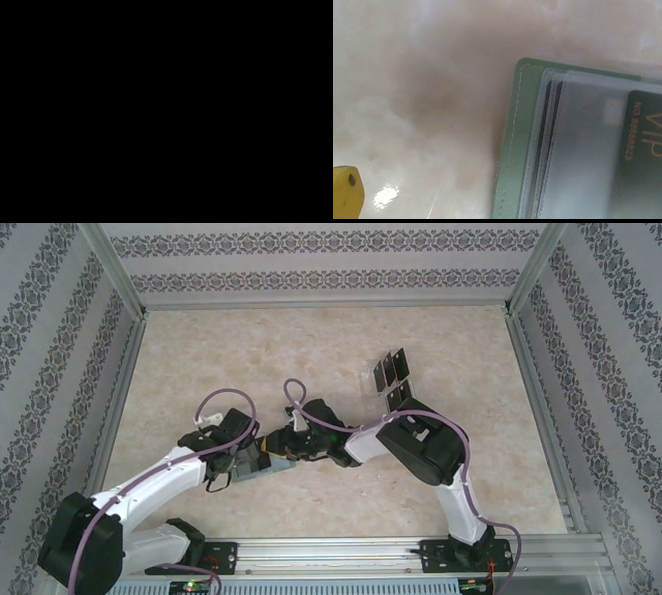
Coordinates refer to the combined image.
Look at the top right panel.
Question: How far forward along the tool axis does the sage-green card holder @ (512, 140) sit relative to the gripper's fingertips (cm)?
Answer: 4.2cm

